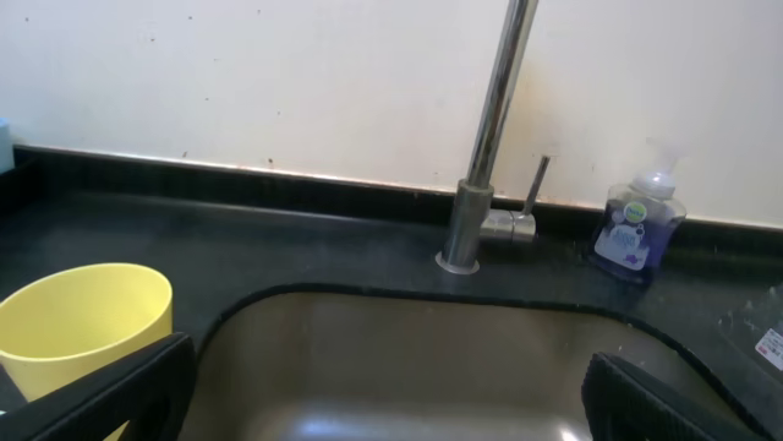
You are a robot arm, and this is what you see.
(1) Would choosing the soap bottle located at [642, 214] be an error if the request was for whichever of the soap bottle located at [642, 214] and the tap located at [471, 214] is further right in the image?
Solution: No
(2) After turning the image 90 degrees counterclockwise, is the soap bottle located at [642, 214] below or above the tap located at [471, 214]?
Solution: Above
